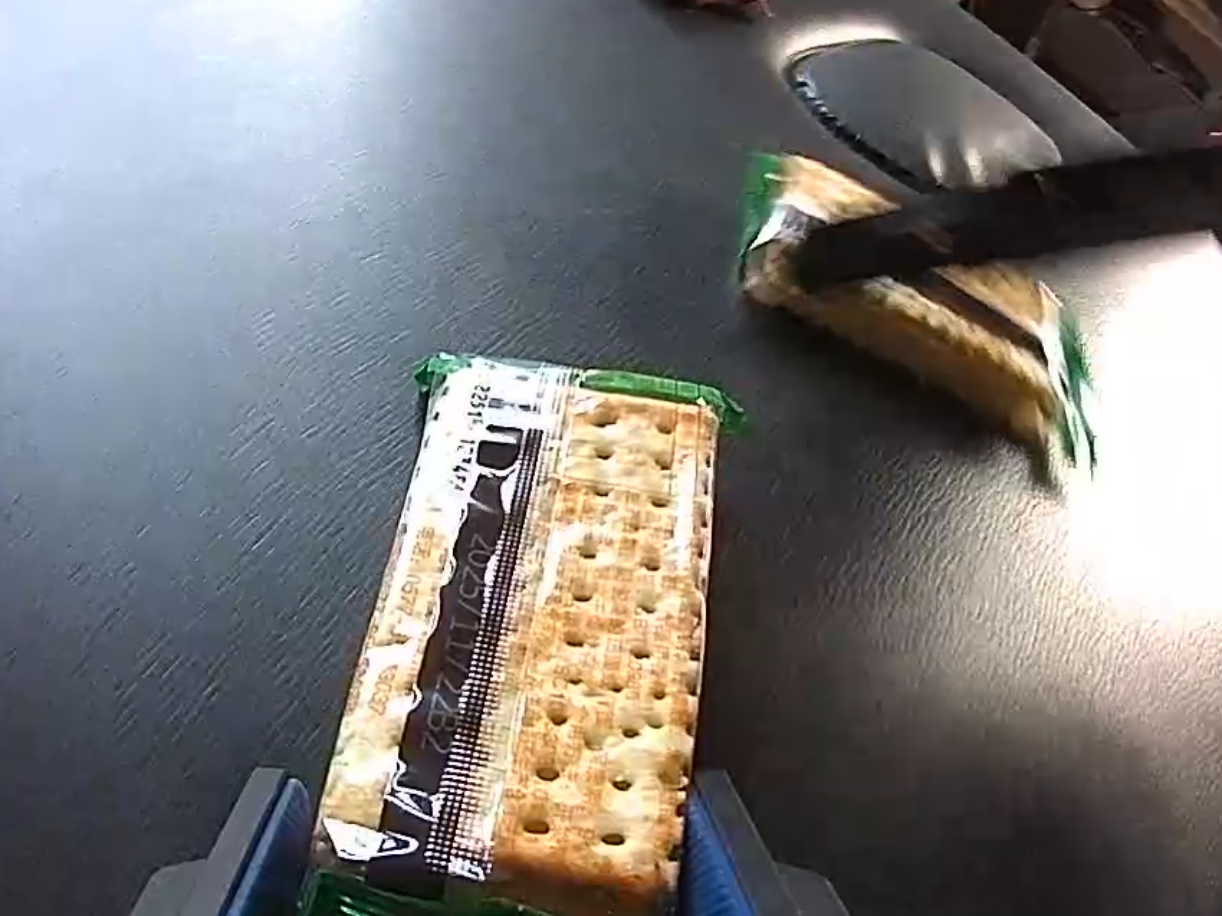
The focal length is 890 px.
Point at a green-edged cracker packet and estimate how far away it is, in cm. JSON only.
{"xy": [508, 772], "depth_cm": 11.4}
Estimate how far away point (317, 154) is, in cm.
20.9
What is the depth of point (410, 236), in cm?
19.8
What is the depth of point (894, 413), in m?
0.196
